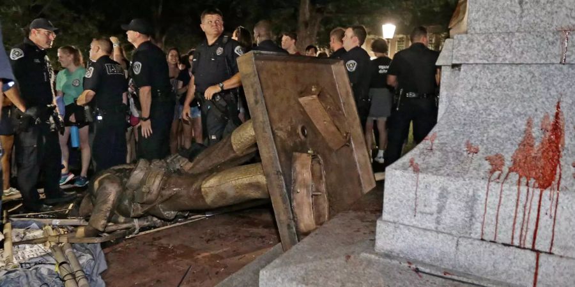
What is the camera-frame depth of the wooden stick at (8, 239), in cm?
336.5
